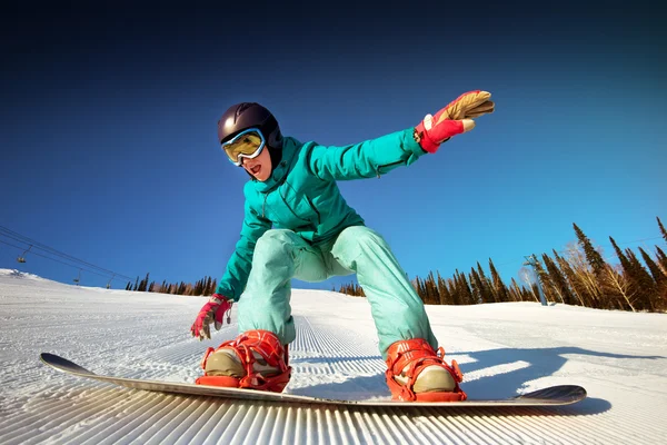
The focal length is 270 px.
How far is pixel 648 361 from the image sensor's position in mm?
1996

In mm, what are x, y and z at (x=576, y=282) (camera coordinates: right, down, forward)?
(26735, 6546, 29469)

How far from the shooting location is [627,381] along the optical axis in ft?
4.65

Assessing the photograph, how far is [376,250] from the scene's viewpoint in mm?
1369

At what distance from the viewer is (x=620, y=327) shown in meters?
4.66

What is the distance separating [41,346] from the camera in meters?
1.55

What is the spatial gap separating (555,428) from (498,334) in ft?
11.3

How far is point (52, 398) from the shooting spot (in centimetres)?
81

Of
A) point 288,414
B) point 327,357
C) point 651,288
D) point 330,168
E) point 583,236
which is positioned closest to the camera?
point 288,414

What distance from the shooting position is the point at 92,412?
2.43 ft

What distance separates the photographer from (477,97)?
1.15m

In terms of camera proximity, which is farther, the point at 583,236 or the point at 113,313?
the point at 583,236

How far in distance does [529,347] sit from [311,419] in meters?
2.79

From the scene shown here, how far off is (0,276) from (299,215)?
20.5m

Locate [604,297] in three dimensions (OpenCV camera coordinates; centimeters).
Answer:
(2629, 729, 2600)

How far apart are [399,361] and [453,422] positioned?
26 centimetres

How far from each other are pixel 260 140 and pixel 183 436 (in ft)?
4.54

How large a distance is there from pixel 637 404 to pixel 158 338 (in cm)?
285

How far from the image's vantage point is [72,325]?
2.50 m

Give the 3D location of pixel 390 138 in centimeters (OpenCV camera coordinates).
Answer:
(28, -41, 130)

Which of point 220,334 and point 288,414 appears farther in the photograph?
point 220,334

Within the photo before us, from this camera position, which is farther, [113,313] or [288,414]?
[113,313]

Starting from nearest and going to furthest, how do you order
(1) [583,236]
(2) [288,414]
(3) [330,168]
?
(2) [288,414] < (3) [330,168] < (1) [583,236]
